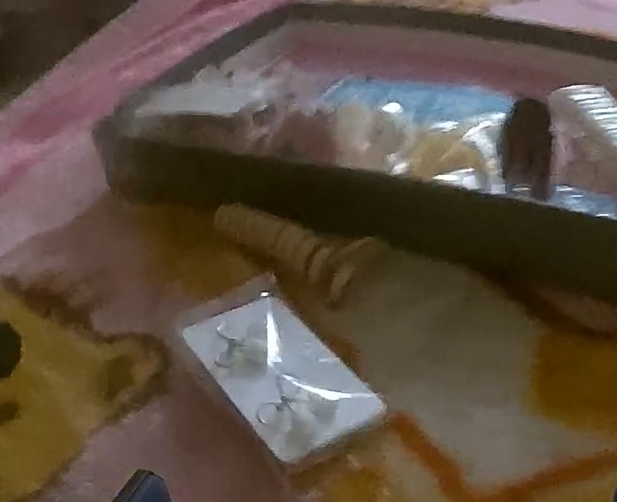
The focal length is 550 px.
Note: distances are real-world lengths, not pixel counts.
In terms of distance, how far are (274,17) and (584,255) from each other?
321mm

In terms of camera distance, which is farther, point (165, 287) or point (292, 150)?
point (292, 150)

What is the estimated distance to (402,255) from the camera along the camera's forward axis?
226 mm

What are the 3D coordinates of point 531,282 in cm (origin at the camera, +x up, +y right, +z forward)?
(-1.1, 8.9, 20.7)

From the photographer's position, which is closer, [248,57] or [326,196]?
[326,196]

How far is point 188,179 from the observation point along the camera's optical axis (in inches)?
10.28

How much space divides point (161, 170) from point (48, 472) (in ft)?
0.508

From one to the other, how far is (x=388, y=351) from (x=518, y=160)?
0.131 meters

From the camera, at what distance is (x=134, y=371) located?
191 mm

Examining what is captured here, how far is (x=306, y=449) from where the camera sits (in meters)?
0.144

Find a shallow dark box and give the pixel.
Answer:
[396,210]

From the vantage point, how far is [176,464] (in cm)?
15.8

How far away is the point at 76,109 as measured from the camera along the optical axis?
16.52 inches

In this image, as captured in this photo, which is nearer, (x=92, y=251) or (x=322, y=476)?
(x=322, y=476)

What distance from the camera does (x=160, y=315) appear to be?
0.215 m

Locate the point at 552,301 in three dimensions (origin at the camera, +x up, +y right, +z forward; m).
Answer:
(-0.018, 0.094, 0.198)

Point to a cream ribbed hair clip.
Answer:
(299, 250)

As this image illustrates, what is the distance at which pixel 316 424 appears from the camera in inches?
5.91

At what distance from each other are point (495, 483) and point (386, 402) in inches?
1.74
